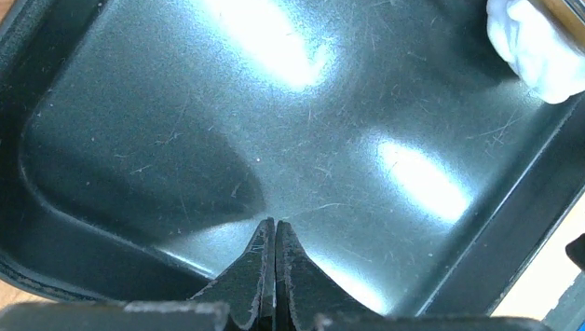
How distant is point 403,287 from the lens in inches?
8.40

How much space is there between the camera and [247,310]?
0.233 feet

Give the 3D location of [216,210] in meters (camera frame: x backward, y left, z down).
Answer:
(-0.149, 0.029, 0.017)

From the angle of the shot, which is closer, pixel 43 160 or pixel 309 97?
pixel 43 160

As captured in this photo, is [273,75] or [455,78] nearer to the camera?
[273,75]

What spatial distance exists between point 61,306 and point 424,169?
0.179 metres

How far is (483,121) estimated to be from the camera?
19.8 centimetres

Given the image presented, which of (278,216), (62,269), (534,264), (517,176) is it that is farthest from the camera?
(534,264)

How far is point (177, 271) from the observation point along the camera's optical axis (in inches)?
5.82

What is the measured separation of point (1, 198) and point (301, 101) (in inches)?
3.92

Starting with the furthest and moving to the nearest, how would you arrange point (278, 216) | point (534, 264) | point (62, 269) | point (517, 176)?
point (534, 264)
point (517, 176)
point (278, 216)
point (62, 269)

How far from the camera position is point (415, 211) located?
0.199 m

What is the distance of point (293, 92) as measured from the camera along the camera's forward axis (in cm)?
14.8

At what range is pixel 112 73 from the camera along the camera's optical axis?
0.393ft

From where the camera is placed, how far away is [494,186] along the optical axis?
219 millimetres

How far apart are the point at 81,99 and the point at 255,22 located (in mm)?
60

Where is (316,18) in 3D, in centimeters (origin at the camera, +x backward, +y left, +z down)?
(-14.3, -0.8, -5.1)

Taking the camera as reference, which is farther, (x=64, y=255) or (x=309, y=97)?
(x=309, y=97)

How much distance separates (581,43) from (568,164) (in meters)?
0.098

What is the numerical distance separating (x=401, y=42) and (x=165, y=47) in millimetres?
92

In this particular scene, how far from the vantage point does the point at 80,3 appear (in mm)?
103

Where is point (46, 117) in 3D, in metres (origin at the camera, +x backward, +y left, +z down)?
(-0.116, 0.072, -0.014)

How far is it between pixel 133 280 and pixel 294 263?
0.063 m
